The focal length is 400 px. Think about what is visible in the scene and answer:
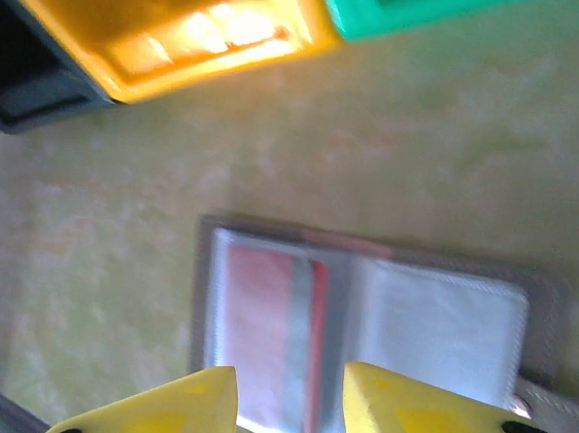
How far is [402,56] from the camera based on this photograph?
0.156 metres

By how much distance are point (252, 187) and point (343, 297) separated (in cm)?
7.0

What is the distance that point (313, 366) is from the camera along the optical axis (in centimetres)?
17.2

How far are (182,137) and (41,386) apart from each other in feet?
0.824

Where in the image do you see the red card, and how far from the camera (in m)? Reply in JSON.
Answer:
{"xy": [261, 320], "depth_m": 0.185}

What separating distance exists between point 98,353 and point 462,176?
25.6 cm

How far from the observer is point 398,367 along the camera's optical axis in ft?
0.499

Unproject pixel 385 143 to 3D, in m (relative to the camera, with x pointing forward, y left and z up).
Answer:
(0.161, -0.038, 0.029)

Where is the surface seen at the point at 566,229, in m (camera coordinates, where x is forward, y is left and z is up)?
(0.132, -0.091, -0.004)

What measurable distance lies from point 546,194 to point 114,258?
0.773 ft

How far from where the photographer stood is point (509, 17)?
0.450 ft

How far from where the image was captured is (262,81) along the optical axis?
0.190m

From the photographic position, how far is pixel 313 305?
0.170 meters

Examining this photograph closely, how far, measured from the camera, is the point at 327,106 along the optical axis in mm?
174

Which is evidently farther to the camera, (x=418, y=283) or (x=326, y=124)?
(x=326, y=124)

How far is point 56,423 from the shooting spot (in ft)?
1.010

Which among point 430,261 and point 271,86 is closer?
point 430,261

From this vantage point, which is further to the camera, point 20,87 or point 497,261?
point 20,87
